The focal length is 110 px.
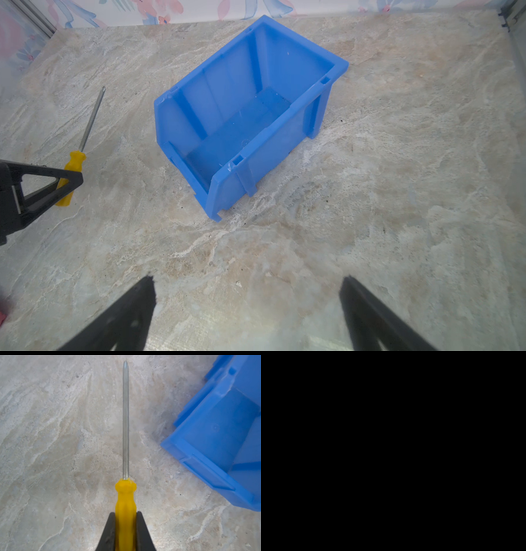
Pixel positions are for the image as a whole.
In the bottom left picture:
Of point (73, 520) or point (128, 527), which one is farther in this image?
point (73, 520)

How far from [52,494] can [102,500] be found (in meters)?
0.082

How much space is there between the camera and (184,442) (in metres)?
0.159

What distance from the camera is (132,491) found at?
8.9 centimetres

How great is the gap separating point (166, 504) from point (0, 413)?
1.104 feet

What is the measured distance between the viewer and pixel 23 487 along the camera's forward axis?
0.171m

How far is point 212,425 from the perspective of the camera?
0.236 m

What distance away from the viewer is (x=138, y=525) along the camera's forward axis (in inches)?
2.86

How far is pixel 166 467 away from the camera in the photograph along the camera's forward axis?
0.688 feet

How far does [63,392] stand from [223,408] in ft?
1.096

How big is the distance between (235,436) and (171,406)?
142mm

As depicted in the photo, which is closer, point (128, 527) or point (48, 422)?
point (128, 527)

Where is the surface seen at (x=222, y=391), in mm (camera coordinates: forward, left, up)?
(113, -90, 56)

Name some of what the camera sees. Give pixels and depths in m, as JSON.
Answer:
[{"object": "screwdriver", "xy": [125, 496], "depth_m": 0.086}]

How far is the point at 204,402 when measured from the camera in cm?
12.1

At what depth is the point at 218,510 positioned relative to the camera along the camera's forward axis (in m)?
0.207

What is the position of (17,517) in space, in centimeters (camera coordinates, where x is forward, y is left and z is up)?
(16.2, 17.8, -9.5)

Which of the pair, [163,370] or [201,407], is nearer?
[201,407]
